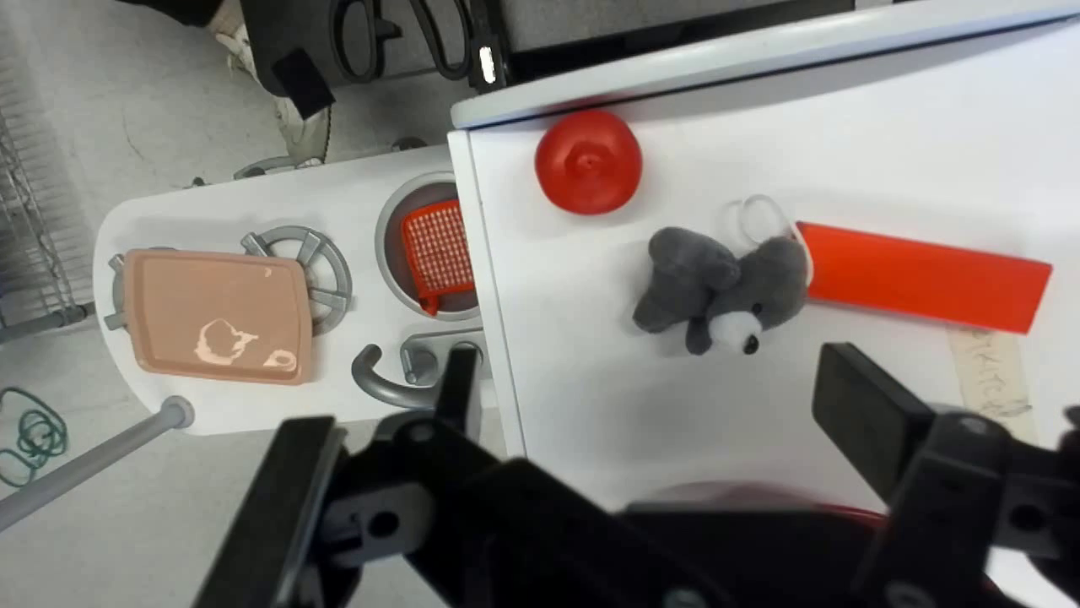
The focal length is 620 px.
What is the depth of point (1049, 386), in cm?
25.6
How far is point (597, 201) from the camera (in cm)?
22.7
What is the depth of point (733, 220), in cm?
26.2
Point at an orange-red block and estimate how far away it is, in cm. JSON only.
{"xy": [928, 274], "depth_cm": 24.0}
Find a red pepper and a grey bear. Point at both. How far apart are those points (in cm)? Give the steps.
Red pepper: at (588, 162), depth ≈ 22.1 cm
Grey bear: at (763, 279), depth ≈ 22.8 cm
Offset across the image ≈ 7.7 cm
Depth offset = 22.8 − 22.1 = 0.7 cm
Total distance = √(offset across the image² + depth offset²) = √(7.7² + 0.7²) = 7.7 cm
